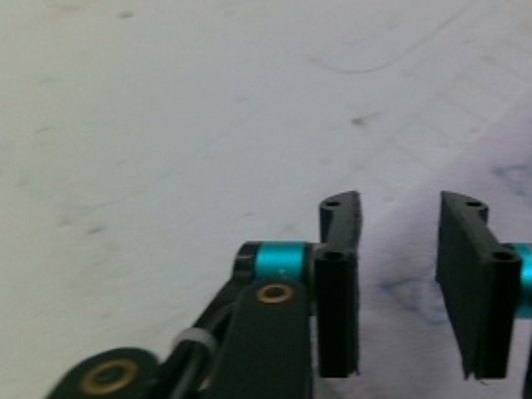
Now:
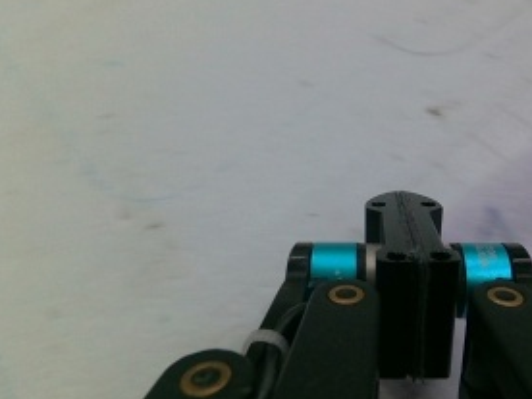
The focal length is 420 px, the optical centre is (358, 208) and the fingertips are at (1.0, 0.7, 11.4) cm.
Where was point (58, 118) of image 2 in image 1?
out of view
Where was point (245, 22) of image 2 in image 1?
[183, 42]
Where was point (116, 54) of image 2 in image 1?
[53, 71]
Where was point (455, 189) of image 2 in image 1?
[377, 189]
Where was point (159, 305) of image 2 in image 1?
[100, 303]
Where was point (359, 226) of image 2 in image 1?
[309, 226]
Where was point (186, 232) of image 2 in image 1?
[127, 235]
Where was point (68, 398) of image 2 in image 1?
[7, 395]
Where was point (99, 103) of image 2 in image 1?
[36, 117]
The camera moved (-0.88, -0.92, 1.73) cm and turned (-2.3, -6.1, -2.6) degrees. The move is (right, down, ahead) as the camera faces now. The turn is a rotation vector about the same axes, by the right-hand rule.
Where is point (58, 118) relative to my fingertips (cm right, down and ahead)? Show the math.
Same point in image 1: out of view, so can't triangulate
Depth ≈ 18.1 cm
Right of the camera ≈ -13.1 cm
Down from the camera ≈ -3.9 cm
Offset = (right, down, depth) − fingertips = (-13.1, -3.9, 18.1) − (1.0, 0.7, 11.4) = (-14.1, -4.6, 6.7) cm
Between the fingers? no
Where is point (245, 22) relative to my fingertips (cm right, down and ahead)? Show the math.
Same point in image 1: (183, 42)
Lens distortion: small
Without the rotation = (183, 42) rotated by (2.3, 6.1, 2.6) degrees = (239, 22)
Shift in x = 239 − 245 = -6 px, too small to triangulate
Depth ≈ 20.7 cm
Right of the camera = (x − centre x) × depth ÷ focal length = (245 − 358) × 20.7 ÷ 420 = -5.6 cm
Down from the camera = (y − centre y) × depth ÷ focal length = (22 − 208) × 20.7 ÷ 420 = -9.2 cm
Offset = (right, down, depth) − fingertips = (-5.6, -9.2, 20.7) − (1.0, 0.7, 11.4) = (-6.6, -9.9, 9.3) cm
Between the fingers? no
